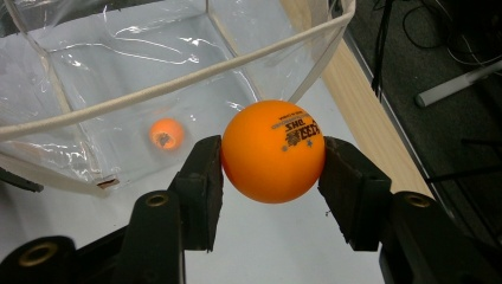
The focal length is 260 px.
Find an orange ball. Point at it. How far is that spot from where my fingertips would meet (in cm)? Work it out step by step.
Where the fingertips would meet: pixel (270, 156), depth: about 11.2 cm
Orange ball: pixel (166, 135), depth: about 30.4 cm
Forward = object depth - fingertip depth = 30.4 - 11.2 = 19.2 cm
Right of the fingertips: about -10.8 cm
Down from the fingertips: about -1.4 cm
Straight-line distance = sqrt(forward^2 + right^2 + down^2) = sqrt(19.2^2 + (-10.8)^2 + (-1.4)^2) = 22.1 cm
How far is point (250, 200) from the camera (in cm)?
34.2
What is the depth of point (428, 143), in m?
1.21
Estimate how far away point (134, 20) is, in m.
0.36
